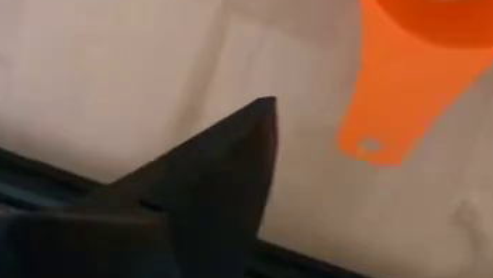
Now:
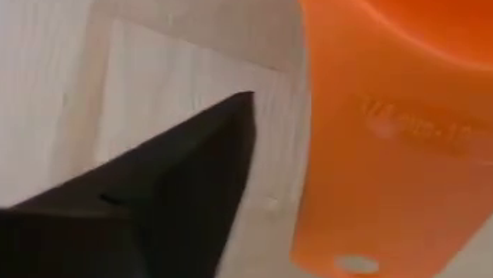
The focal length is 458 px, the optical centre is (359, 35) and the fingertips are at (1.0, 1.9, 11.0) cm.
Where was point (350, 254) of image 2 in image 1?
[366, 138]
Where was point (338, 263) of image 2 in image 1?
[359, 143]
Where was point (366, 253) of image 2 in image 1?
[374, 136]
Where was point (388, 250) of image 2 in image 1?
[385, 137]
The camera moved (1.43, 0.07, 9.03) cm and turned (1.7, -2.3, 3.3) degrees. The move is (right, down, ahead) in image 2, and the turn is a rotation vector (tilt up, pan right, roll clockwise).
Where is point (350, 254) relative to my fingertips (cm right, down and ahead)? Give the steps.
Match in image 1: (366, 138)
Lens distortion: small
Without the rotation = (366, 138) rotated by (-1.7, 2.3, -3.3) degrees = (391, 151)
Parallax in y = 151 − 254 = -103 px
Pixels from centre = 151 − 35 = 116 px
Depth = (focal length × move down − pixels from centre × move ahead) / parallax = (458 × 0.07 − 116 × 9.03) / (-103) = (32.06 − 1047.48) / (-103) = -1015.42 / (-103) = 9.9 cm
Right of the camera = (x − centre x) × depth / focal length = (350 − 359) × 9.9 / 458 = -0.2 cm
Down from the camera = (y − centre y) × depth / focal length = (254 − 35) × 9.9 / 458 = 4.7 cm
From the fingertips = (right, down, depth) − fingertips = (-0.2, 4.7, 9.9) − (1.0, 1.9, 11.0) = (-1.2, 2.8, -1.1) cm
Is that point where the fingertips would close? no
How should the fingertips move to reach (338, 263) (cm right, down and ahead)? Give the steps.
Match in image 1: (359, 143)
Lens distortion: small
Without the rotation = (359, 143) rotated by (-1.7, 2.3, -3.3) degrees = (384, 157)
Parallax in y = 157 − 263 = -106 px
Pixels from centre = 157 − 35 = 122 px
Depth = (focal length × move down − pixels from centre × move ahead) / parallax = (458 × 0.07 − 122 × 9.03) / (-106) = (32.06 − 1101.66) / (-106) = -1069.6 / (-106) = 10.1 cm
Right of the camera = (x − centre x) × depth / focal length = (338 − 359) × 10.1 / 458 = -0.5 cm
Down from the camera = (y − centre y) × depth / focal length = (263 − 35) × 10.1 / 458 = 5.0 cm
From the fingertips = (right, down, depth) − fingertips = (-0.5, 5.0, 10.1) − (1.0, 1.9, 11.0) = (-1.5, 3.1, -0.9) cm
Is that point where the fingertips would close? no
